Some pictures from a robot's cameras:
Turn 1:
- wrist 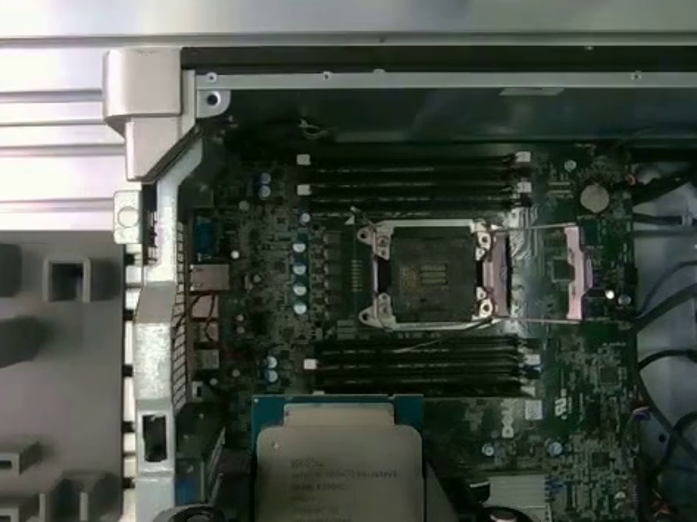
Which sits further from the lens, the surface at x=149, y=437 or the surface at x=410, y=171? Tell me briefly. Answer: I'd go with the surface at x=410, y=171.
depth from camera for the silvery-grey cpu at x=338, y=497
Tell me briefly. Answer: It's 15.0 cm away.
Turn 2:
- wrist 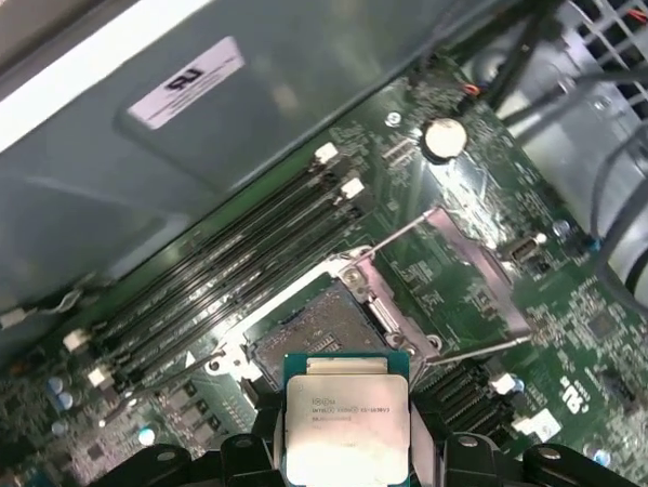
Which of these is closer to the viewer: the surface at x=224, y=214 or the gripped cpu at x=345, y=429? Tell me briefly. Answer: the gripped cpu at x=345, y=429
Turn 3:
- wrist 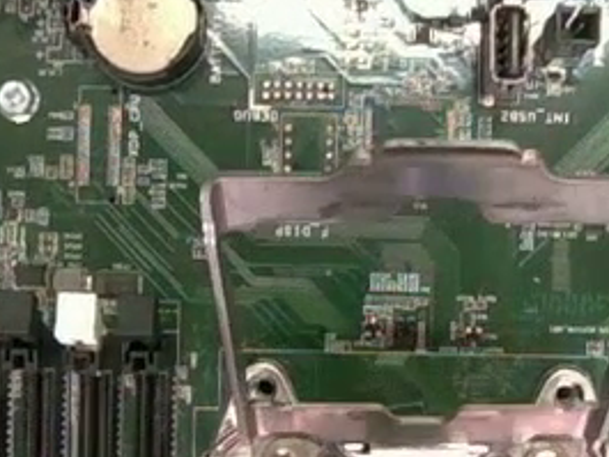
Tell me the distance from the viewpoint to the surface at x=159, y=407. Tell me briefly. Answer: Close to 16.6 cm.
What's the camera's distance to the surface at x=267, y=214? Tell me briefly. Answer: It's 12.0 cm away.
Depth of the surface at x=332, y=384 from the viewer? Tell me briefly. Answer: 16.7 cm from the camera.
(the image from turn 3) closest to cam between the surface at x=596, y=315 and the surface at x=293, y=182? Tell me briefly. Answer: The surface at x=293, y=182 is the nearer one.
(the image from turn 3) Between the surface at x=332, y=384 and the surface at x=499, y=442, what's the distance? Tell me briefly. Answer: Roughly 3.2 cm in a straight line.
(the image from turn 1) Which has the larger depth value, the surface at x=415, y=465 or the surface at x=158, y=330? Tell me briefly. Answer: I think the surface at x=158, y=330.
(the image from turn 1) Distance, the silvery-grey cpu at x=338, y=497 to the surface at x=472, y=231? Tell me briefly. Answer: Somewhere around 28.6 cm.
